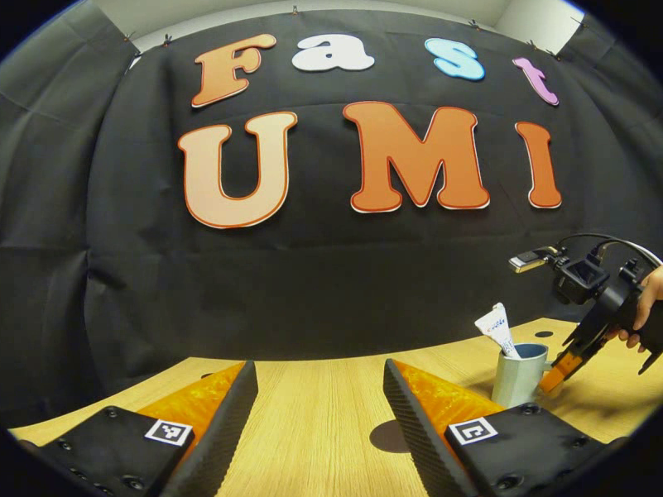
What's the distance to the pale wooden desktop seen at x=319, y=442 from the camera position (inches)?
Roughly 11.2 inches.
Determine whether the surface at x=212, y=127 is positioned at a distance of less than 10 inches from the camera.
no
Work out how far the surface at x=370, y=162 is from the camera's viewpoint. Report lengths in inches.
It's about 24.4 inches away.
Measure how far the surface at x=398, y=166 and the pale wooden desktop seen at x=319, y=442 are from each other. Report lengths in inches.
Roughly 26.5 inches.
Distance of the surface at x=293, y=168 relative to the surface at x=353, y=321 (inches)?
Somewhere around 18.0 inches.
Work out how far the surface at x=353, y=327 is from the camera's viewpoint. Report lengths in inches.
Roughly 25.3 inches.
